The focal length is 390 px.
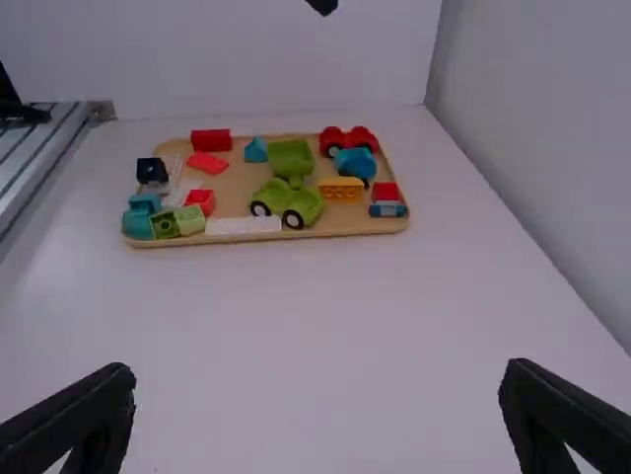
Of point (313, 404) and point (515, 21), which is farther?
point (515, 21)

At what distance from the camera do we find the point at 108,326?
0.394 meters

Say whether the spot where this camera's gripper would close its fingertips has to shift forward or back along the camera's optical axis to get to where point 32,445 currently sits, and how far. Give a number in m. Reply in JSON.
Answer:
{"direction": "back", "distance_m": 0.032}

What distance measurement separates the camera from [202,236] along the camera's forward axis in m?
0.482

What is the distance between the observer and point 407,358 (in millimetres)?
370

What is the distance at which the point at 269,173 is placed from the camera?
0.605 meters

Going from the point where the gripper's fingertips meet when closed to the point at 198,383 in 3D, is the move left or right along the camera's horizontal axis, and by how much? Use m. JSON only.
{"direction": "left", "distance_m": 0.108}

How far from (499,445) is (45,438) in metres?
0.340

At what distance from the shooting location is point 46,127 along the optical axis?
644mm

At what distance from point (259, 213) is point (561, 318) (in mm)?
372

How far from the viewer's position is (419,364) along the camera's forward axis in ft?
1.196

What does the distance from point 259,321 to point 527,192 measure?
0.413 metres

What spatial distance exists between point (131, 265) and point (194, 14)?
457 mm

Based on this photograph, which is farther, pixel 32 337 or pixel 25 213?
pixel 25 213

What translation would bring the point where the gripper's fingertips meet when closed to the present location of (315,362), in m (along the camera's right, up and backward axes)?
(-0.001, -0.080, -0.270)

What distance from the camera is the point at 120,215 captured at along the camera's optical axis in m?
0.528

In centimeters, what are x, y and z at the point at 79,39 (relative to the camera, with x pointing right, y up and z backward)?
(-40.5, 34.5, -65.2)

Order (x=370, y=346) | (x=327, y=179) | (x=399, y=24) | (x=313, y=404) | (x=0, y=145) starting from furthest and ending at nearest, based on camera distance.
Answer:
(x=399, y=24)
(x=0, y=145)
(x=327, y=179)
(x=370, y=346)
(x=313, y=404)

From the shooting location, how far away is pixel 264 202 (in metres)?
0.504

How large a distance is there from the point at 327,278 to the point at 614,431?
387 mm

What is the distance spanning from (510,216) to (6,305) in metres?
0.626

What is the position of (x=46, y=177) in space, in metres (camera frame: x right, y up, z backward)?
(-0.408, 0.097, -0.579)

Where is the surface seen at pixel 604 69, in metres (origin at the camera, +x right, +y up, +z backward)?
(0.310, 0.185, -0.413)

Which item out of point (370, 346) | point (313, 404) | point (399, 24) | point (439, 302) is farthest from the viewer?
point (399, 24)

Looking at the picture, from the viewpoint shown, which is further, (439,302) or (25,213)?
(25,213)

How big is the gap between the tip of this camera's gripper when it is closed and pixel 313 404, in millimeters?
264

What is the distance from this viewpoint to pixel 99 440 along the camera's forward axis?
83mm
